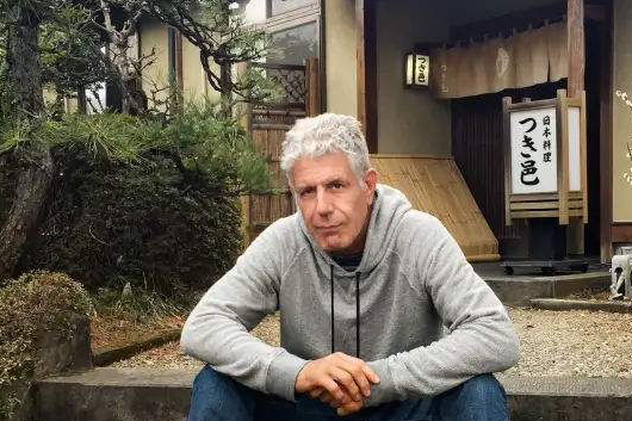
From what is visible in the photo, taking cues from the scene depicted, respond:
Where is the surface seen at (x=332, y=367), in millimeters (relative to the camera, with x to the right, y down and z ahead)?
(41, 397, 1969)

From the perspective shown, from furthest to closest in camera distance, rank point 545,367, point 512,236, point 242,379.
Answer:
point 512,236, point 545,367, point 242,379

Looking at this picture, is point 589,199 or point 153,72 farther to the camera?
point 153,72

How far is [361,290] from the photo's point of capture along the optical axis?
2.21 metres

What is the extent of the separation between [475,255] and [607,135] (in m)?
1.66

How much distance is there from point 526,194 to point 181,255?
263 centimetres

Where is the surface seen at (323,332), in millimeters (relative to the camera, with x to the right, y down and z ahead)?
(22, 348, 2240)

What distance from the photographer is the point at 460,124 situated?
27.0ft

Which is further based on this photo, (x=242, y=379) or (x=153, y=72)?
(x=153, y=72)

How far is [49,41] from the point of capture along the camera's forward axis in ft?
14.7

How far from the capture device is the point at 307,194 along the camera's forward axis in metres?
2.16

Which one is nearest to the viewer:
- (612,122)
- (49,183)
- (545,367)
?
(545,367)

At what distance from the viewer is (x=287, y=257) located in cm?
226

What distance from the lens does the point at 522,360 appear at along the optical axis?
11.7 ft

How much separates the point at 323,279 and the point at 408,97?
19.6 feet

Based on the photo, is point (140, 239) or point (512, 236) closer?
point (140, 239)

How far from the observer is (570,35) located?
5.70 m

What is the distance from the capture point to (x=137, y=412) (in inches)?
116

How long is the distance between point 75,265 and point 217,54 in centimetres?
172

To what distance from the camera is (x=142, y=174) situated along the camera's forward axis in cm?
510

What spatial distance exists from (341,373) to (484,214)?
6244 mm

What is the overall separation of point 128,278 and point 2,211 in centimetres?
88

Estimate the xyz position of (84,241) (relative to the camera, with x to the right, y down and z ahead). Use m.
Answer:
(-1.49, 0.20, 5.07)
